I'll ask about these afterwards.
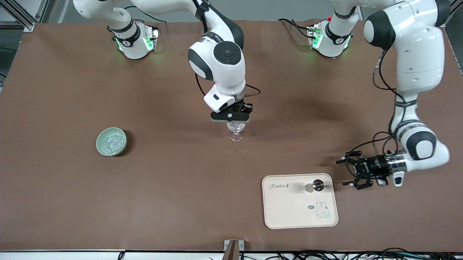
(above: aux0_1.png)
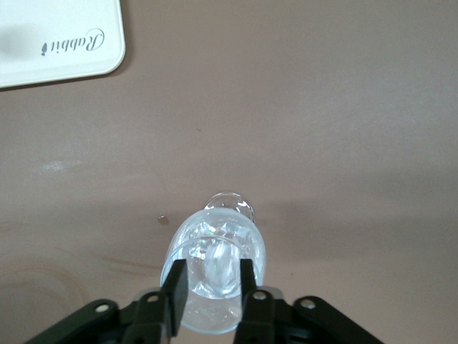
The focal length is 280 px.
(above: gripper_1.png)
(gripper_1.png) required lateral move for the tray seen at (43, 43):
Left.
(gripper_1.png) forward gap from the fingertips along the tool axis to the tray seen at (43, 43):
23.1 cm.
